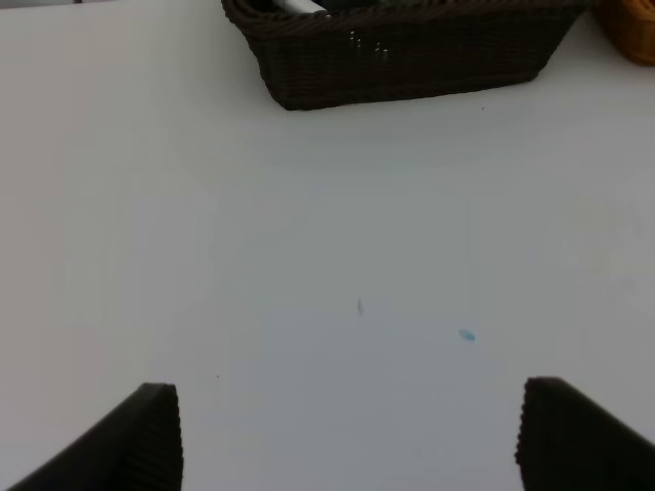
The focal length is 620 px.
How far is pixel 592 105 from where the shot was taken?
0.465 metres

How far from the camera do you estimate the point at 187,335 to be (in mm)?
362

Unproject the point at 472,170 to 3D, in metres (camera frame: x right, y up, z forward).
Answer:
(0.101, 0.049, 0.431)

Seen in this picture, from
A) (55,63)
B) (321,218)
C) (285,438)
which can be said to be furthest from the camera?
(55,63)

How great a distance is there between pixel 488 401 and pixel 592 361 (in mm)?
63

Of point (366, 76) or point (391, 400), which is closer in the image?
point (391, 400)

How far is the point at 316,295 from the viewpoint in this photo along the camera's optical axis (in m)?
0.375

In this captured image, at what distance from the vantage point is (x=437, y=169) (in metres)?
0.432

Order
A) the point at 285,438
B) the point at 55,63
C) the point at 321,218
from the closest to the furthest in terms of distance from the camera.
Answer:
1. the point at 285,438
2. the point at 321,218
3. the point at 55,63

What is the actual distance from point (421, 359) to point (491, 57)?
0.741 feet

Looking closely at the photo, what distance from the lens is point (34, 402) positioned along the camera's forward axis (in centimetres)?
34.0

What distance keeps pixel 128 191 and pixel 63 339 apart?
0.374ft

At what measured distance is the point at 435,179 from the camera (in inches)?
16.80

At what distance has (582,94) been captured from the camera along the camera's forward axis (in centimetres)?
47.2

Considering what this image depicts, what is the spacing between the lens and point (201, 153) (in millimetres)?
449

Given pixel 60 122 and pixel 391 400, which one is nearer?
pixel 391 400

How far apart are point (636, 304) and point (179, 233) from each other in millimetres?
281

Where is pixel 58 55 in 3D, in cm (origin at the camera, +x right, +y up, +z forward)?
(-22.3, 15.6, 52.5)

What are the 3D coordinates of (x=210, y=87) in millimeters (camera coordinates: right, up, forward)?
(-91, 122, 494)

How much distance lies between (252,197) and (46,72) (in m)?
0.227

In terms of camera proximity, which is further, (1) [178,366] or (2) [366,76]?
(2) [366,76]

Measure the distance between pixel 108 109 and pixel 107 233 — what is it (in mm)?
122

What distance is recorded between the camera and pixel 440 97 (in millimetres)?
474
